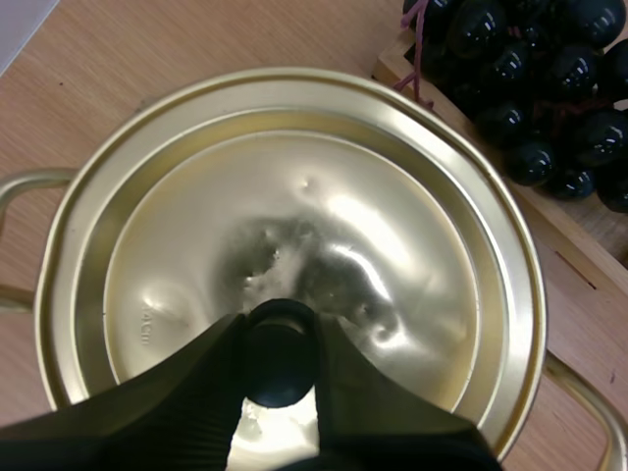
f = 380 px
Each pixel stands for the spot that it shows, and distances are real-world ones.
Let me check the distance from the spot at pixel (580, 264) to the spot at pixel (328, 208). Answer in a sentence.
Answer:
The spot at pixel (580, 264) and the spot at pixel (328, 208) sit about 13.6 cm from each other.
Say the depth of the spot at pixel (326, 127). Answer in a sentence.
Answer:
The spot at pixel (326, 127) is at a depth of 13.1 cm.
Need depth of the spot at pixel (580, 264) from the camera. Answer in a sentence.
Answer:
The camera sees the spot at pixel (580, 264) at a depth of 18.6 cm.
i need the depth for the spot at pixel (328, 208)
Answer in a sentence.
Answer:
The scene depth at the spot at pixel (328, 208) is 13.8 cm.
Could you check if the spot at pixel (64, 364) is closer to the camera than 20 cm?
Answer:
yes
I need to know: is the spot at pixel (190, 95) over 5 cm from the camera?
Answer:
yes
